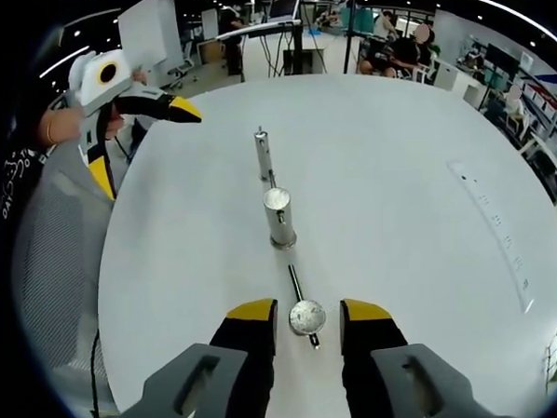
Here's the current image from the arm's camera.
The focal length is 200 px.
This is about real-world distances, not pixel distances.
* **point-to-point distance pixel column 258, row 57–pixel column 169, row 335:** 2093 millimetres
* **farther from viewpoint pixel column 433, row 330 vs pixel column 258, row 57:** Pixel column 258, row 57
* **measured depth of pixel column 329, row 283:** 162 millimetres
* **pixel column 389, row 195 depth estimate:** 211 millimetres
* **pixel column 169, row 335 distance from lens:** 141 millimetres
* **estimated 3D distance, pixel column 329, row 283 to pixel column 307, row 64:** 2366 millimetres
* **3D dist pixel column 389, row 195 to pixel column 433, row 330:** 164 millimetres
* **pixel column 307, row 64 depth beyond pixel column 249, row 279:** 1612 millimetres
